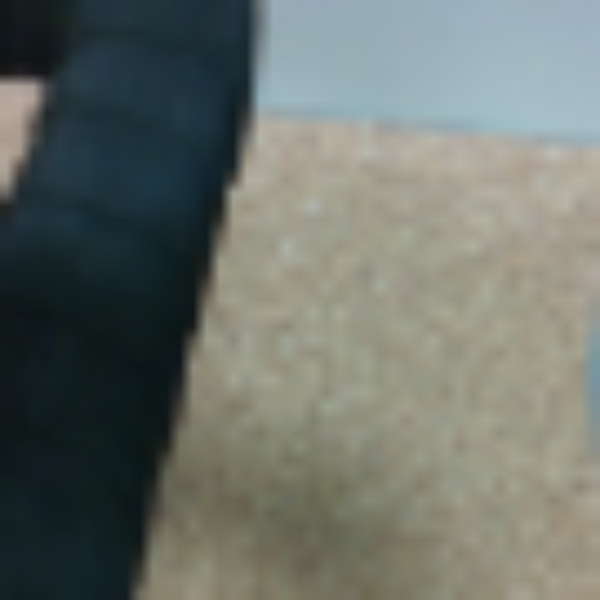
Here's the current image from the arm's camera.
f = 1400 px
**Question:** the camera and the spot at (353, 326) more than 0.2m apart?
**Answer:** Yes.

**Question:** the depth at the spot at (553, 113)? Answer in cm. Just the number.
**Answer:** 45.8

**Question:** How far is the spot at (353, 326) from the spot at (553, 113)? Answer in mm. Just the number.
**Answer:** 117

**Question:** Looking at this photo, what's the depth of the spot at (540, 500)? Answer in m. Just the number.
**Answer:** 0.354

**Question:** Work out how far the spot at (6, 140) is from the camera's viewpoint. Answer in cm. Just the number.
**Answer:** 41.3

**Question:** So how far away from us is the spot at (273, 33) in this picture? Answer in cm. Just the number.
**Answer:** 45.0

